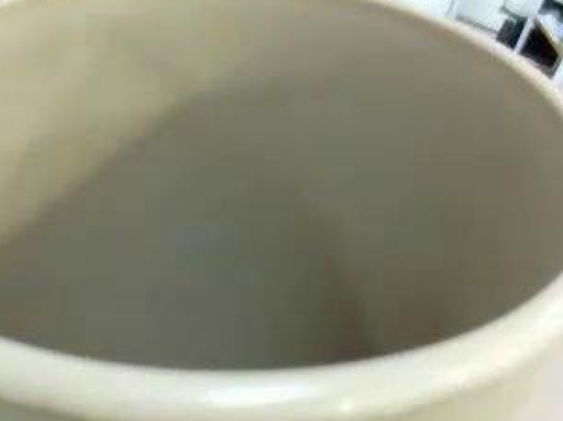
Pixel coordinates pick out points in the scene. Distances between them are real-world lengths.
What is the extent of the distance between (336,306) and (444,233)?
31 millimetres

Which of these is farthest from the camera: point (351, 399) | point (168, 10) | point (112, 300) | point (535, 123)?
point (112, 300)

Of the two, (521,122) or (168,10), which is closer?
(521,122)

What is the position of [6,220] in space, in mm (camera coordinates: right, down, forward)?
(-45, 1, 106)

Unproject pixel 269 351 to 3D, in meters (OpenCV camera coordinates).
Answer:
(-0.002, 0.029, 0.137)

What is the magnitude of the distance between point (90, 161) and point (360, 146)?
0.153ft

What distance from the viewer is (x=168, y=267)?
0.13 meters

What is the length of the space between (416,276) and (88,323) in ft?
0.21

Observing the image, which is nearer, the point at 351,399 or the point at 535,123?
the point at 351,399

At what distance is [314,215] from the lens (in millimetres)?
125

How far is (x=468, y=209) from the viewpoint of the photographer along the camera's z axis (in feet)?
0.33

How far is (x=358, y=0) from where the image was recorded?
10.5cm

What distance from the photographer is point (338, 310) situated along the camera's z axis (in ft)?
0.42

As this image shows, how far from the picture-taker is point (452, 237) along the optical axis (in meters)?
0.10

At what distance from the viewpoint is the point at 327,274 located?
12.8 centimetres

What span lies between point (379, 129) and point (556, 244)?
4.3cm

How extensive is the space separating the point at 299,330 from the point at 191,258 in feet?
0.09

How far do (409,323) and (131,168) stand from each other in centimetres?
5.6

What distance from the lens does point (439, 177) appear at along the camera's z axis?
10.5 cm

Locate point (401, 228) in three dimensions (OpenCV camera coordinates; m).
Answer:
(0.021, 0.003, 0.114)

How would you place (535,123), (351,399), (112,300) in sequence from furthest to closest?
(112,300), (535,123), (351,399)

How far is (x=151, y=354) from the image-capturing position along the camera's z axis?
0.14 meters
